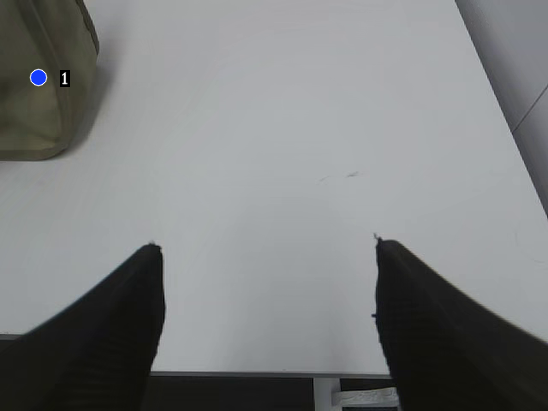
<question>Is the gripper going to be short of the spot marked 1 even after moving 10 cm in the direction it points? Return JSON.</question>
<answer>{"result": true}</answer>
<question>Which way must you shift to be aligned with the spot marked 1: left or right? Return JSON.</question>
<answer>{"result": "left"}</answer>
